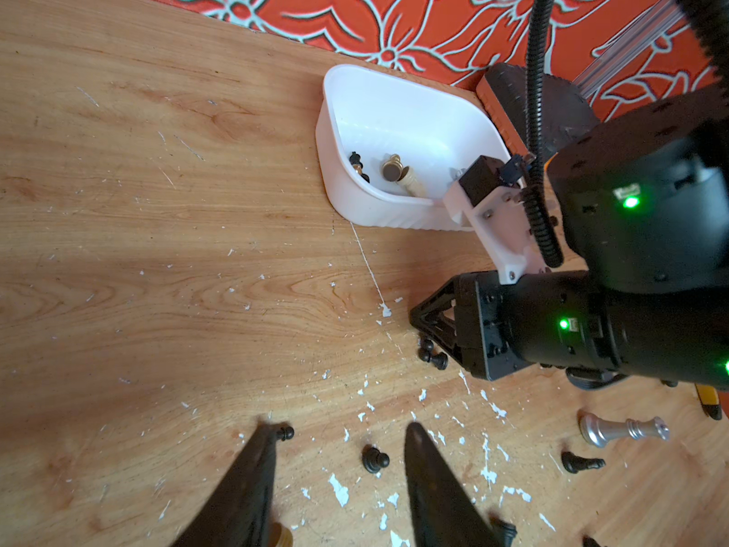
In the camera's picture, would you move the gripper up or down to point at the black pawn at 575,464? Down
How far is the black pawn at 575,464 beyond where the jaws currently end, along the gripper axis, in centimetres? Approx. 12.0 centimetres
how much to nudge the hand left or right for the black pawn at 575,464
Use centimetres. 22.8 centimetres right
